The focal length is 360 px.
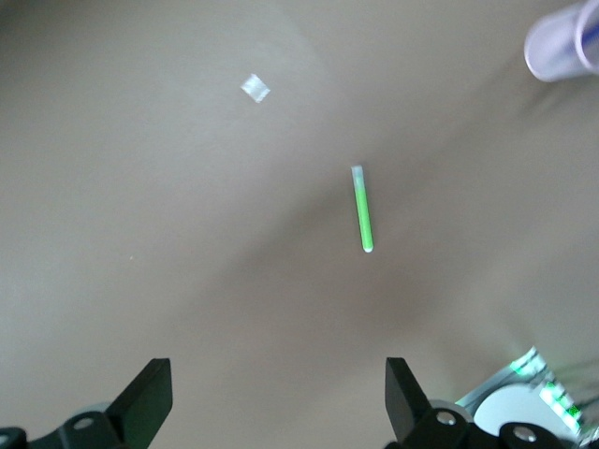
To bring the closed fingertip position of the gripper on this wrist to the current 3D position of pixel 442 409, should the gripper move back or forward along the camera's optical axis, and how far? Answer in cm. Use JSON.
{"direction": "back", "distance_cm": 5.5}

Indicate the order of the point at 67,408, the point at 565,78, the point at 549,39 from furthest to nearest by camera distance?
1. the point at 67,408
2. the point at 565,78
3. the point at 549,39

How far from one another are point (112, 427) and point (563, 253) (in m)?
0.701

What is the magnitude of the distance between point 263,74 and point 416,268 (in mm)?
372

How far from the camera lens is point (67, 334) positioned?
0.559 meters

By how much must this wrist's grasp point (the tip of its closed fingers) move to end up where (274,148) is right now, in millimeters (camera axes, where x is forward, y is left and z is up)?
(344, 28, 175)

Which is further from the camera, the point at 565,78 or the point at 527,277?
the point at 527,277

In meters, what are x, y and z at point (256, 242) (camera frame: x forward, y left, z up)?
(0.546, 0.068, -0.021)

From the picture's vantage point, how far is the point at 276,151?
51.0 cm

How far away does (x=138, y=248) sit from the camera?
530 millimetres

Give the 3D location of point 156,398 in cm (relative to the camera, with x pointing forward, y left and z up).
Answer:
(13.6, 5.5, -6.4)

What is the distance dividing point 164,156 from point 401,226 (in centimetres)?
36.1

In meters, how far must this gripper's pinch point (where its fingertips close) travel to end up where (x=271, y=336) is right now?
0.448

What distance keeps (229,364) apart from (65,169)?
38.3cm

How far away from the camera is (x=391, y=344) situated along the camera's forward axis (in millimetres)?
622

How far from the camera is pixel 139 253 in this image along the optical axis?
0.532 metres

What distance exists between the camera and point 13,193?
0.491m

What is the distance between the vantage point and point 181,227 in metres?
0.529

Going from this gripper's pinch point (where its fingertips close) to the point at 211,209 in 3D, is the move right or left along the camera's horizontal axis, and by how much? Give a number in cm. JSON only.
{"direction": "left", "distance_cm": 12.1}

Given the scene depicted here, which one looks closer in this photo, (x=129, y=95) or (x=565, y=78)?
(x=129, y=95)

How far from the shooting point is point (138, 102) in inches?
18.60

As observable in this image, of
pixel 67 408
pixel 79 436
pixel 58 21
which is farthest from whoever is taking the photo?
pixel 67 408

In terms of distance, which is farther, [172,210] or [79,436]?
[172,210]

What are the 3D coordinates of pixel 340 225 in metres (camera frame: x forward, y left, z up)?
(0.550, -0.057, 0.004)

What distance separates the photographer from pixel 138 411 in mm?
120

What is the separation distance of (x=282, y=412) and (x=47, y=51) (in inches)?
25.39

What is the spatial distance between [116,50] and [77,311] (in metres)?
0.380
